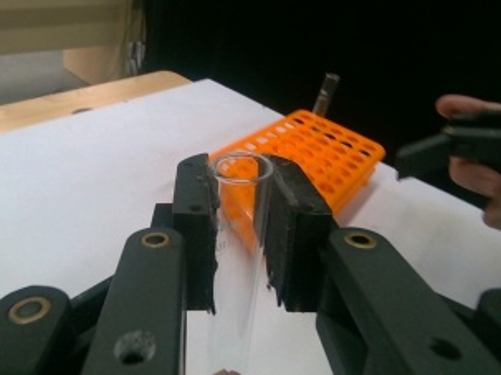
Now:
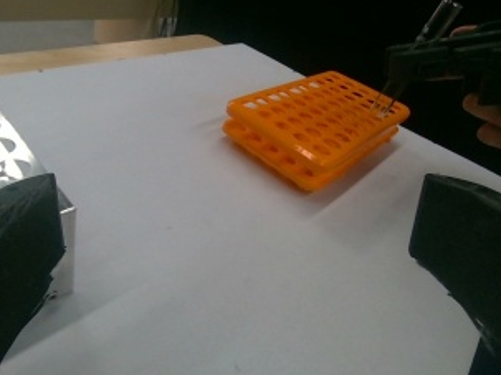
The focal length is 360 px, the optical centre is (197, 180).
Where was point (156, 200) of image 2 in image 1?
hidden
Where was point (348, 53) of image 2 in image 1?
[318, 73]
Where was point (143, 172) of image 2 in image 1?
[99, 260]
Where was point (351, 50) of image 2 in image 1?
[321, 70]
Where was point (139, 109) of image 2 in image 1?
[97, 175]
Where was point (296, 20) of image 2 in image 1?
[264, 42]
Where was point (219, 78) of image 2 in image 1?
[184, 125]
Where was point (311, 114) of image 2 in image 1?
hidden
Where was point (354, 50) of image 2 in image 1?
[324, 70]
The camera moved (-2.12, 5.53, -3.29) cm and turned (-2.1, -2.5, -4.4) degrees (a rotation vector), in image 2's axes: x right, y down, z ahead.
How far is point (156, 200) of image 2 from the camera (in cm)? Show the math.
Match in image 1: hidden, so can't triangulate
Depth by eye ≈ 30.5 cm
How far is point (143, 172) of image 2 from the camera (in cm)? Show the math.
Match in image 1: (99, 260)
Lens distortion: small
With the camera's turn undone = (99, 260) rotated by (2.1, 2.5, 4.4) degrees = (111, 238)
Disparity in y = 238 - 172 = 66 px
Pixels from centre = 238 - 180 = 58 px
Depth = (focal length * move down - pixels from centre * move ahead) / disparity = (360 * 5.53 - 58 * (-3.29)) / 66 = (1990.8 - (-190.82)) / 66 = 2181.62 / 66 = 33.1 cm
